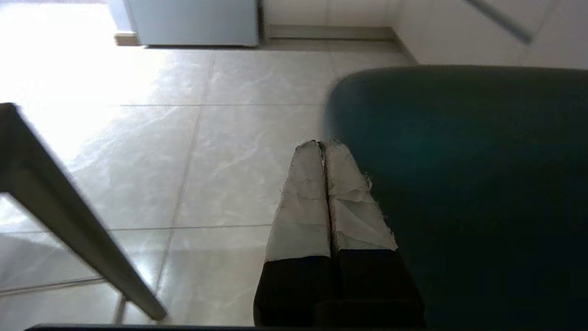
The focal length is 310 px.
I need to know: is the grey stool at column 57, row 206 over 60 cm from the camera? no
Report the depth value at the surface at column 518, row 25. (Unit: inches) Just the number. 34.3
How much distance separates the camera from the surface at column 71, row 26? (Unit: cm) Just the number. 179.9
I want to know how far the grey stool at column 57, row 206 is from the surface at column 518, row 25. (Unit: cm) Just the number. 113.4
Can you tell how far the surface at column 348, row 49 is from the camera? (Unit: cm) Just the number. 176.1
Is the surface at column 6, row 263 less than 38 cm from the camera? no
